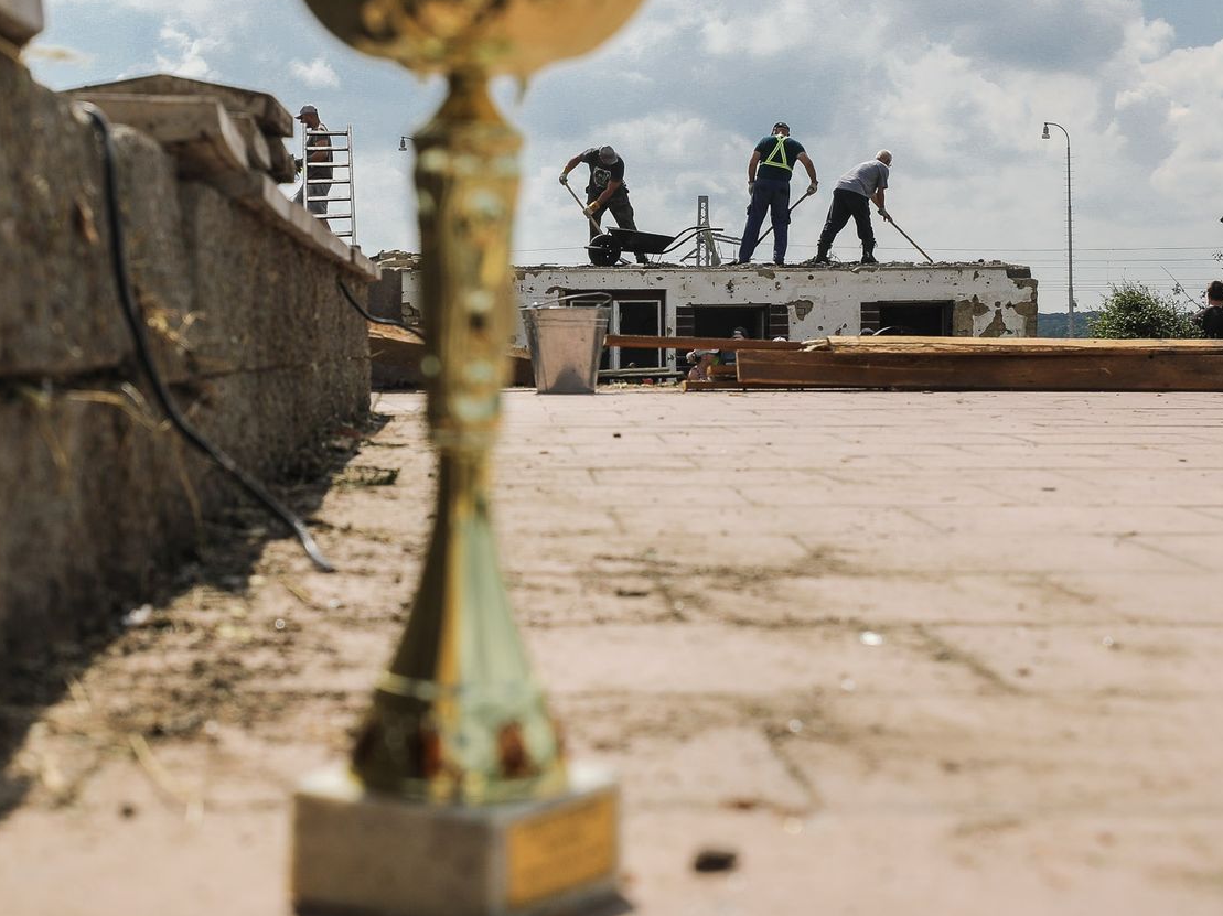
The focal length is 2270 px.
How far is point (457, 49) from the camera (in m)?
1.33
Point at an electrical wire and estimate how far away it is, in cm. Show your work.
Pixel: (151, 367)
Edge pixels: (82, 104), (319, 566)
Apparent span = sqrt((319 - 82)^2 + (566 - 104)^2) = 519 px
Actual span ≈ 50.4 cm
Distance = focal length * actual span / apparent span = 2270 * 50.4 / 519 = 220.4 cm
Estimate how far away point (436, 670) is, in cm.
130.2
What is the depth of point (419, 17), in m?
1.30
